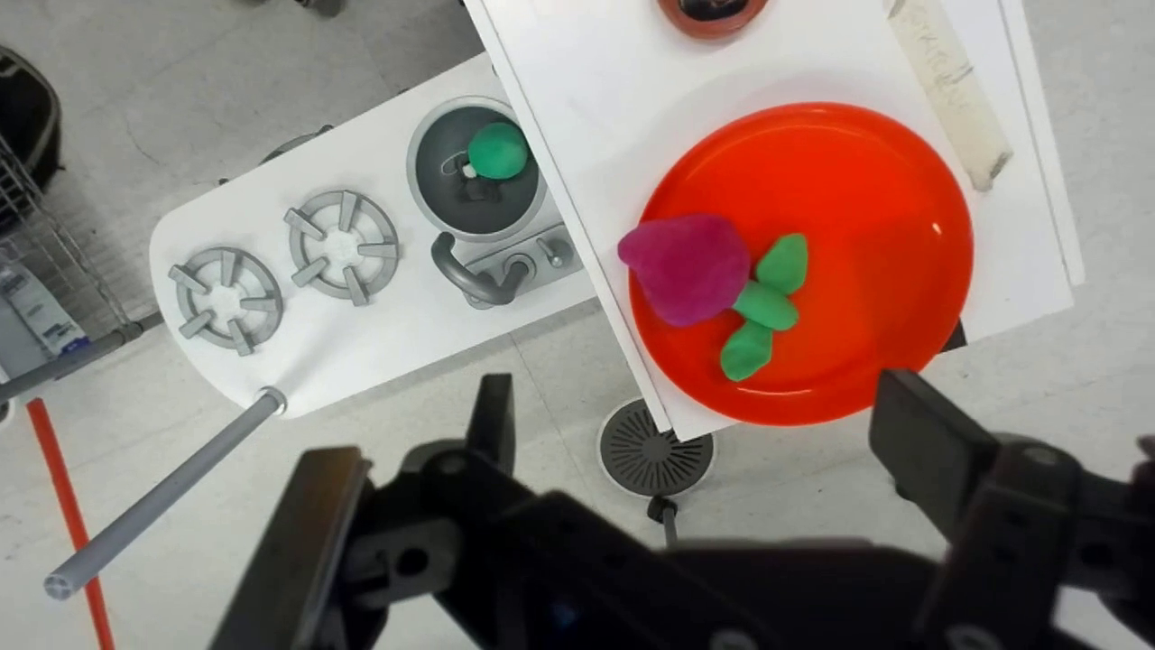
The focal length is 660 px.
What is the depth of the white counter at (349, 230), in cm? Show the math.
Physical span ≈ 30.0 cm
Opposite edges: (310, 141), (410, 371)
Apparent span = √((410 − 310)² + (371 − 141)²) = 251 px
Depth = focal length × physical span / apparent span = 660 × 30.0 / 251 = 78.9 cm
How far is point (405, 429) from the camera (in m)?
1.392
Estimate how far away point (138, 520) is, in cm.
62.3
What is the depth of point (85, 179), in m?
1.272
